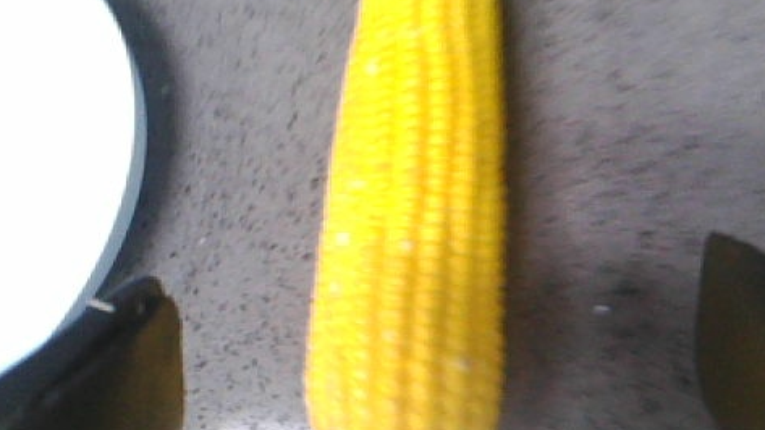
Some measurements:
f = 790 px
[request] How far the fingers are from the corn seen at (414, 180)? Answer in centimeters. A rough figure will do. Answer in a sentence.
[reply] The corn seen at (414, 180) sits 9 cm from the gripper's fingertips.
